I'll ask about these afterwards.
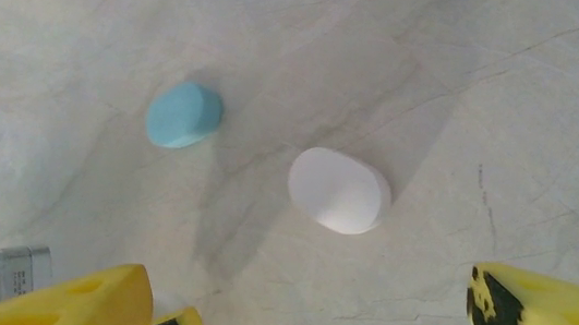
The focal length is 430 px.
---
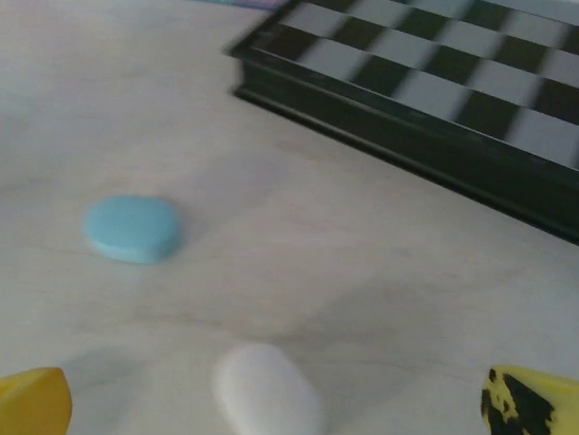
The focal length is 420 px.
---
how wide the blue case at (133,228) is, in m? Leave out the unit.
0.044
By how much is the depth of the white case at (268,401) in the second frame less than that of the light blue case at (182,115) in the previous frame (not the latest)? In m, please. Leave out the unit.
0.105
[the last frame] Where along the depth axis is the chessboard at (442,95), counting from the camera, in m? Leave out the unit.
0.292
